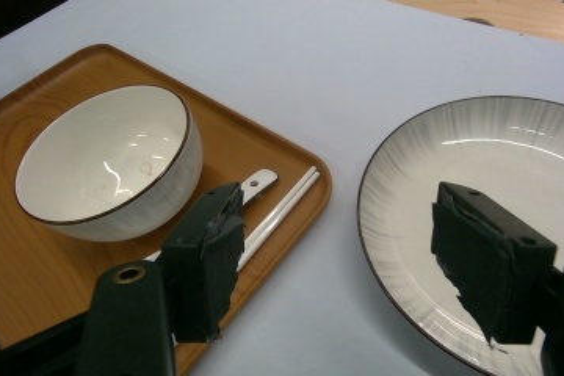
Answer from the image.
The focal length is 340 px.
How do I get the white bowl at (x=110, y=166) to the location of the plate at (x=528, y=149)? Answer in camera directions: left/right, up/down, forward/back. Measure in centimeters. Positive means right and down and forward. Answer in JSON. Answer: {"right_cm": 30.4, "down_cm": -1.0, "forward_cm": -2.8}
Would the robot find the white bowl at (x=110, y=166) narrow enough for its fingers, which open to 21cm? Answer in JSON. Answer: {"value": true}
